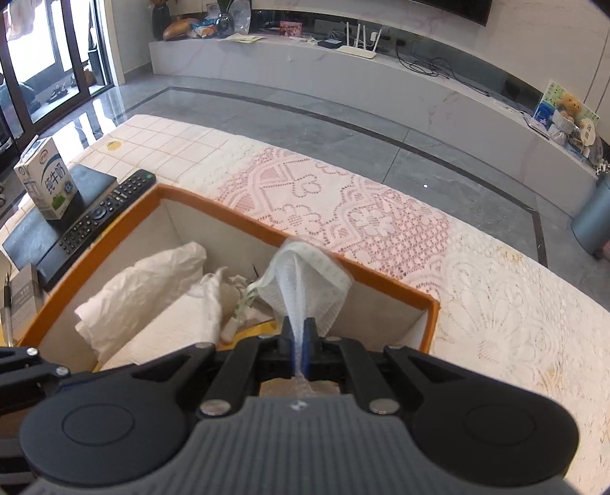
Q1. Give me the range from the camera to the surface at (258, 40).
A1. Depth: 138.4 centimetres.

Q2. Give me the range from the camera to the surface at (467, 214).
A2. Depth: 99.7 centimetres.

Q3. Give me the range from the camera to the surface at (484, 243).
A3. Depth: 34.2 centimetres.

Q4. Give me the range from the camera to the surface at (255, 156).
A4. Depth: 41.6 centimetres.

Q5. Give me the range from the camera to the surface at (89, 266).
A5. Depth: 16.0 centimetres.

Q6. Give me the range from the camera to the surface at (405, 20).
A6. Depth: 111.7 centimetres.

